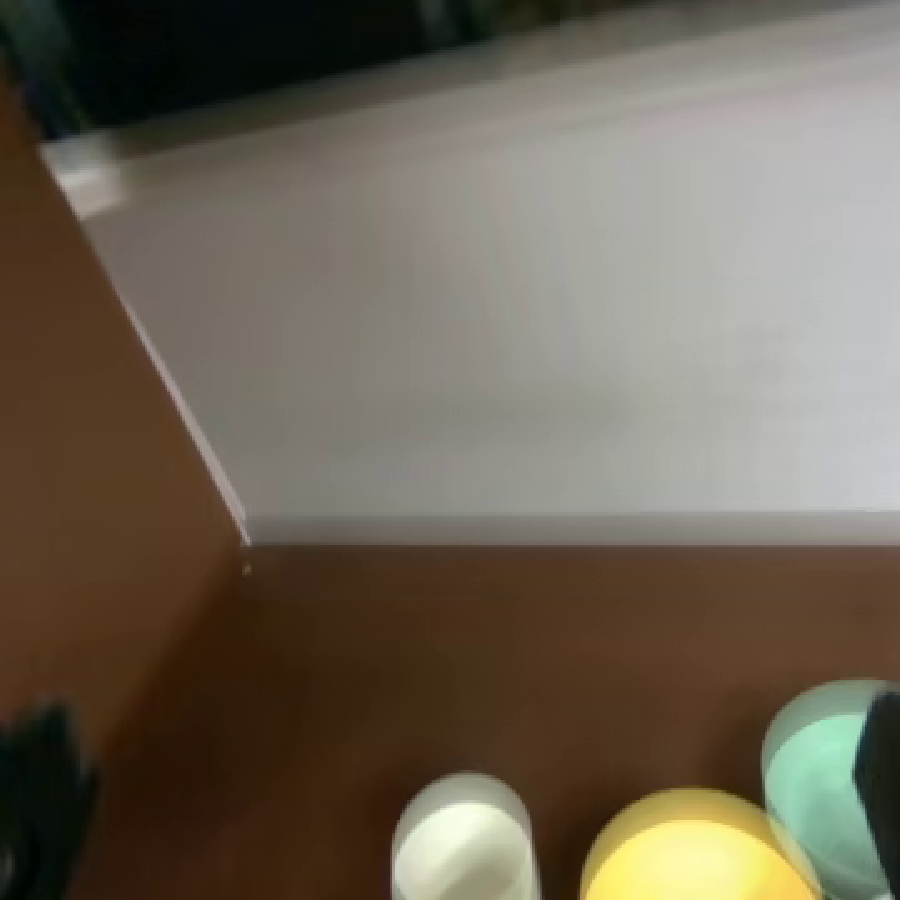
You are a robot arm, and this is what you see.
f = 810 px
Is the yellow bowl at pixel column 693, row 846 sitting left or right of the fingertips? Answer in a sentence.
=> The side of the gripper that the yellow bowl is on is the right.
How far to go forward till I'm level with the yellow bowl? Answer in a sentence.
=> To be level with the yellow bowl, the gripper must still advance 240mm.
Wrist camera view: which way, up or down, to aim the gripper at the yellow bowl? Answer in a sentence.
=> In the wrist camera image, pointing straight at the yellow bowl requires the gripper to move down.
